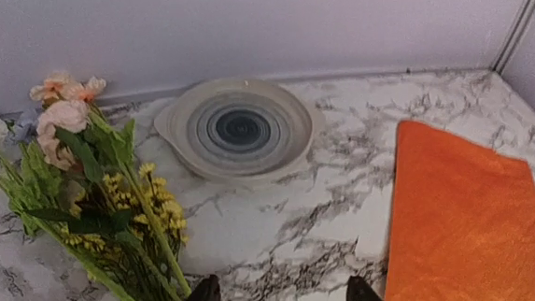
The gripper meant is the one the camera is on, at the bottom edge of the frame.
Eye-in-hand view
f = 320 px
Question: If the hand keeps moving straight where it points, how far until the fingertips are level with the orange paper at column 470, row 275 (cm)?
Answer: 12.4 cm.

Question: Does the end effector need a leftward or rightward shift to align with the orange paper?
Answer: Right.

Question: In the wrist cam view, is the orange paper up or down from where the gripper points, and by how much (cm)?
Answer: Down 17.7 cm.

